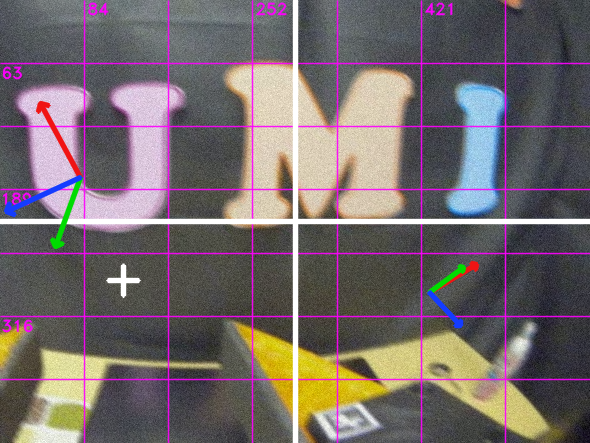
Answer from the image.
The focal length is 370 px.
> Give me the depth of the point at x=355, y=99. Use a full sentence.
Relative to the camera, the point at x=355, y=99 sits at a depth of 0.645 m.
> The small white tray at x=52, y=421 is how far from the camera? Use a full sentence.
The z-distance from the camera to the small white tray at x=52, y=421 is 0.413 m.
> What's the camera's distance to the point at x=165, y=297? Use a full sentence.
The depth at the point at x=165, y=297 is 0.685 m.
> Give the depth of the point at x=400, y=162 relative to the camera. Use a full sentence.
Measured from the camera, the point at x=400, y=162 is 0.711 m away.
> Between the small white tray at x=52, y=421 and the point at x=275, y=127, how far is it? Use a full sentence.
The estimated distance from the small white tray at x=52, y=421 to the point at x=275, y=127 is 0.663 m.
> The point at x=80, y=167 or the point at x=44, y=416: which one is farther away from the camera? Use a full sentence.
Between the point at x=44, y=416 and the point at x=80, y=167, the one that lies farther from the camera is the point at x=80, y=167.
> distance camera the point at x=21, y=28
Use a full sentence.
The point at x=21, y=28 has a depth from the camera of 0.466 m.
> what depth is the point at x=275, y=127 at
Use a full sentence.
Along the camera's viewing axis, the point at x=275, y=127 is 0.620 m out.
